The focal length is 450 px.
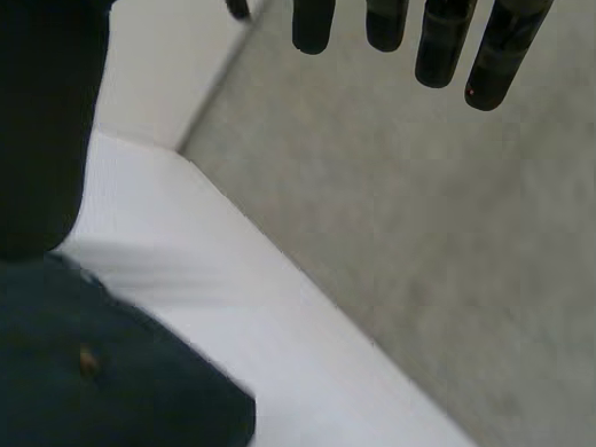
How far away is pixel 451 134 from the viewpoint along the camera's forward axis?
678 millimetres

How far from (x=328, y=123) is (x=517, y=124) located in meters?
0.309

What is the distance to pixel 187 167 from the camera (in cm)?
93.1

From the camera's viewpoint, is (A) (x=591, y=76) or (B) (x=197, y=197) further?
(B) (x=197, y=197)

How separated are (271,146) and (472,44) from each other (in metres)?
0.389

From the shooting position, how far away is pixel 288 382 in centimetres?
52.2

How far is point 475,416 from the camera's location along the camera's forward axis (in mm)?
622

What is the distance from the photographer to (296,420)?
1.561ft

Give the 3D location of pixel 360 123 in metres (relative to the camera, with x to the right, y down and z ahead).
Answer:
(0.106, -0.171, 0.764)

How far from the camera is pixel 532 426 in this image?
58.4cm

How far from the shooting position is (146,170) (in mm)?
816

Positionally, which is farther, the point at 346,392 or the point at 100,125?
the point at 100,125

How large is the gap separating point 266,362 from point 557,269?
1.282ft

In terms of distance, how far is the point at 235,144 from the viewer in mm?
916

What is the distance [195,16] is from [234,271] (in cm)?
48.6

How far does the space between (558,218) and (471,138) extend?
0.535ft

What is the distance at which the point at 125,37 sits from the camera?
756 mm

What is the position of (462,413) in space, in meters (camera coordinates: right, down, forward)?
(0.228, 0.263, 0.631)

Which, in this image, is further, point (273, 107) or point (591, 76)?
point (273, 107)

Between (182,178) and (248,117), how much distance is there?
17.8 cm

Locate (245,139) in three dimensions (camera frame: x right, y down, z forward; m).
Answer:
(-0.104, -0.169, 0.901)
